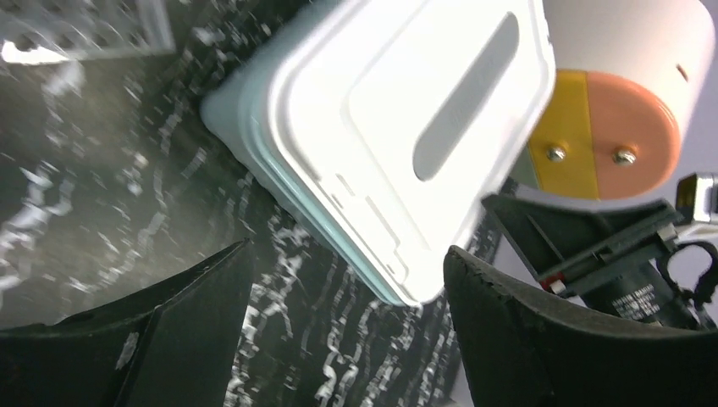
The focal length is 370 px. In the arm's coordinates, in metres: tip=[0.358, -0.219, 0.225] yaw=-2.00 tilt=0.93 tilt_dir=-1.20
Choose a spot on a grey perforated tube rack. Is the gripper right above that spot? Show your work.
Grey perforated tube rack: at (84, 30)
Where the gripper would land: (174, 179)
Offset right in the picture ≈ -0.046 m
Offset up in the picture ≈ 0.105 m
Picture right, in the arm's axes = (cos(yaw), sin(yaw)) = (cos(-2.00), sin(-2.00)) = (-0.416, -0.909)
Picture up, in the arm's axes = (-sin(yaw), cos(yaw)) = (0.909, -0.416)
Move = offset right · picture right + offset up · picture up = -0.046 · (-0.416, -0.909) + 0.105 · (0.909, -0.416) = (0.115, -0.002) m
Target = tip + move = (0.358, -0.219) + (0.115, -0.002) = (0.473, -0.221) m
Length of the move = √(0.115² + (-0.002)²) = 0.115 m
Lined up (within 0.02 m)? 0.115 ≥ 0.02, so no
